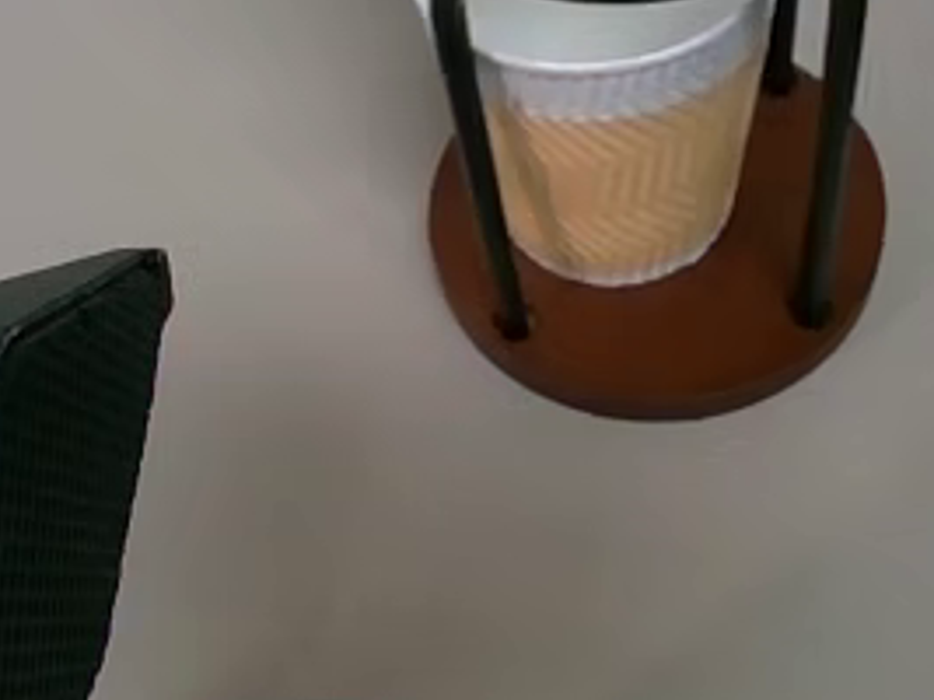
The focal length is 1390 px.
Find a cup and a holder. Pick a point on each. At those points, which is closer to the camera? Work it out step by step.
Cup: at (613, 99), depth: about 23.9 cm
Holder: at (694, 344), depth: about 29.0 cm
Compare the depths: 23.9 < 29.0
Answer: cup
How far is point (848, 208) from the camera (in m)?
0.305
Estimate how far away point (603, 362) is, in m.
0.290
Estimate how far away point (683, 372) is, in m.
0.287
